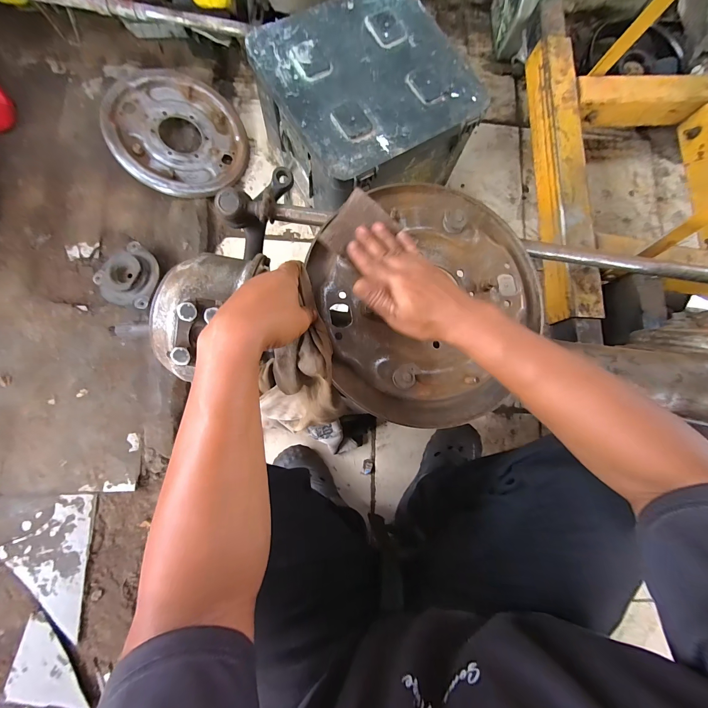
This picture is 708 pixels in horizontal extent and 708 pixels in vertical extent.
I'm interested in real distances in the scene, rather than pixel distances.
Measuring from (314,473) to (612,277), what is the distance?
0.764 metres

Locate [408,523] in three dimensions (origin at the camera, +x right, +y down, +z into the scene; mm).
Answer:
(102, 318, 570)

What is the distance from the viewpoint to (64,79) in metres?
0.716

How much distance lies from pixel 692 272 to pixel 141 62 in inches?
47.50

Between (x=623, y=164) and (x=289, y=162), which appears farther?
(x=623, y=164)

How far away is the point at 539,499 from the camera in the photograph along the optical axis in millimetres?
324

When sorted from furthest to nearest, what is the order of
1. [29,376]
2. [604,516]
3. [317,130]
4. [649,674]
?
[29,376] → [317,130] → [604,516] → [649,674]

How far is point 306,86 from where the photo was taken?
57.1cm

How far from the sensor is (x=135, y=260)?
637 mm

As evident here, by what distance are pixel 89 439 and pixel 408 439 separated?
66.2 cm

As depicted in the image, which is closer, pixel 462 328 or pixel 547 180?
pixel 462 328

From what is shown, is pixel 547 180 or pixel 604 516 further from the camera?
pixel 547 180

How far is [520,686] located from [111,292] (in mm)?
834

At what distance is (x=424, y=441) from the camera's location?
27.31 inches

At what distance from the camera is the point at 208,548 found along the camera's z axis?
0.208m

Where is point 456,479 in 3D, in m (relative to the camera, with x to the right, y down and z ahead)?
(0.162, 0.197, 0.477)

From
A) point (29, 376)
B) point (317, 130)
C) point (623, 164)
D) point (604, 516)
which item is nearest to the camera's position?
point (604, 516)

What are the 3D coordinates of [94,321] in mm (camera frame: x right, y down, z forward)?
(-564, -70, 660)

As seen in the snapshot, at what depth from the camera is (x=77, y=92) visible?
2.368 ft

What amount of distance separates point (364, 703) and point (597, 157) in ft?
3.969

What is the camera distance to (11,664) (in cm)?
53.8

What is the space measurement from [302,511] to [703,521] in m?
0.323

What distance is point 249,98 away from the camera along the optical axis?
0.779 meters
